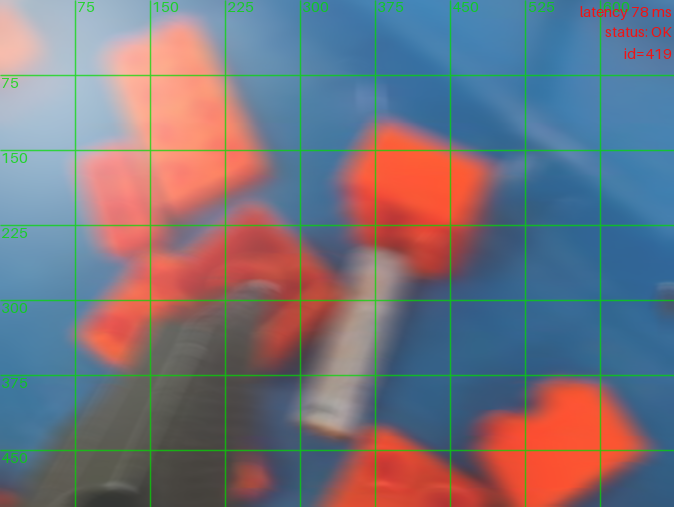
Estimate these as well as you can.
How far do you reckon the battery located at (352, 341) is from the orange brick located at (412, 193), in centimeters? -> 3.9
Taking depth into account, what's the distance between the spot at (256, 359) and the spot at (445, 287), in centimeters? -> 8.2
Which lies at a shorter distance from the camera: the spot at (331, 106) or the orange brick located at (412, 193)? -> orange brick located at (412, 193)
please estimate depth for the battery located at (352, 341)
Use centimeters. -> 15.6
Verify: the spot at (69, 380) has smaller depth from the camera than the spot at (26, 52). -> Yes
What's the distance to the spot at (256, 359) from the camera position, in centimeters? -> 9.6
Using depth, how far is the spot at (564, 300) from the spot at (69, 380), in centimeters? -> 13.0
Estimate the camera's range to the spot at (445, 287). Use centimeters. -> 16.7
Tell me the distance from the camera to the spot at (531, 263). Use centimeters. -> 16.7
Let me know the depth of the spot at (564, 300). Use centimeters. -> 16.2
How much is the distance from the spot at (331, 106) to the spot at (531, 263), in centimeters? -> 7.6
